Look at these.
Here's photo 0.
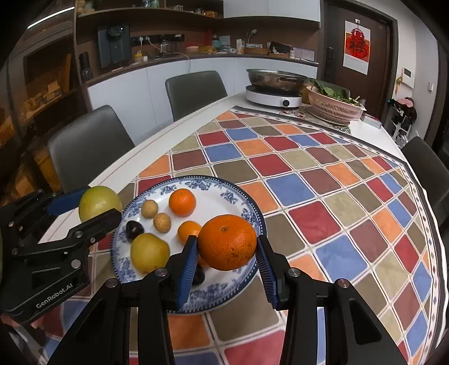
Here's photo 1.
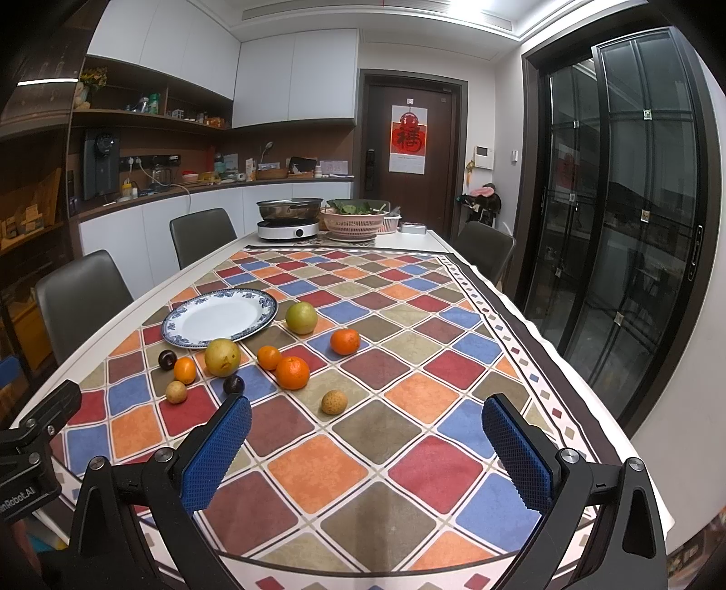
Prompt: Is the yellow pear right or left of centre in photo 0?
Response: Left

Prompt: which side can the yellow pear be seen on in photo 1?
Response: Left

